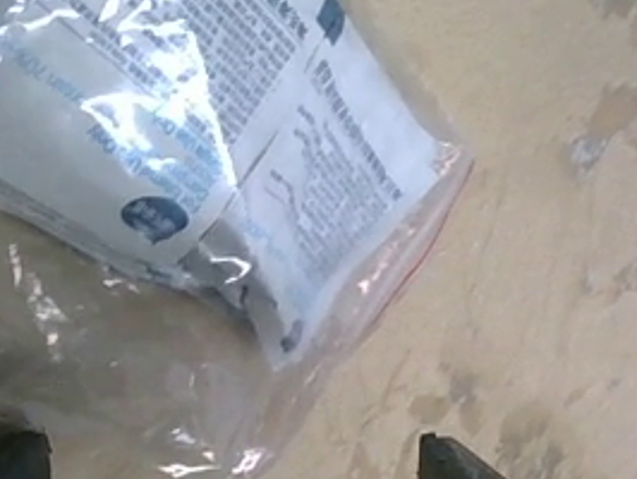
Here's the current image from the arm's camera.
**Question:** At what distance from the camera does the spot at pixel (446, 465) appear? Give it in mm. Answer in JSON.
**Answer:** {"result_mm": 124}

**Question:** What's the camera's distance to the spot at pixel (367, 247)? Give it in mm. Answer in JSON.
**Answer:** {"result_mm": 180}

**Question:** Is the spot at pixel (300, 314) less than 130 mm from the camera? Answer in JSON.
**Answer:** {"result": false}

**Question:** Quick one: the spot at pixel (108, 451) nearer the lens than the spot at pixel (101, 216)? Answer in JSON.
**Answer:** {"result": false}

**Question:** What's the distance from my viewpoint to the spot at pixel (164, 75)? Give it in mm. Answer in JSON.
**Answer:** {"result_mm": 125}

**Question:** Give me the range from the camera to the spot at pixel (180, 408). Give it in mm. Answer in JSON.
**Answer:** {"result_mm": 168}

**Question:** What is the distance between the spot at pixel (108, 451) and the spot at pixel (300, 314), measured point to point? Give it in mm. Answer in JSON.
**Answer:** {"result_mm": 42}

